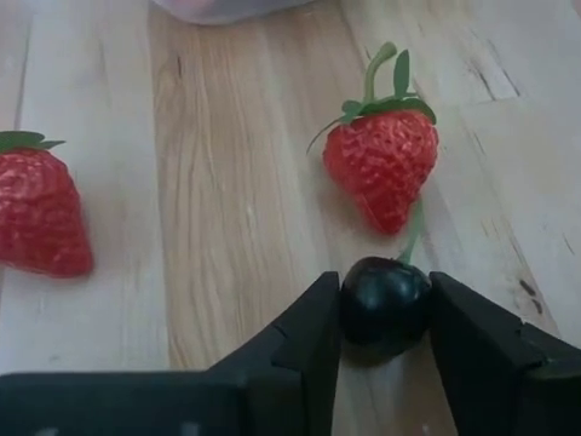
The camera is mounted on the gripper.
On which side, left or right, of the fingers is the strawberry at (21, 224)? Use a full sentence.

Compared with the jaws, the strawberry at (21, 224) is off to the left.

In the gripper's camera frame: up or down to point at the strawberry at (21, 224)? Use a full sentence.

Pointing the TCP at the strawberry at (21, 224) means moving it in the image up.

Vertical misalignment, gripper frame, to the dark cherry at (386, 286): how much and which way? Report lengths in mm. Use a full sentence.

In the wrist camera image, the vertical offset of the dark cherry at (386, 286) from the gripper's pointing line is 6 millimetres up.

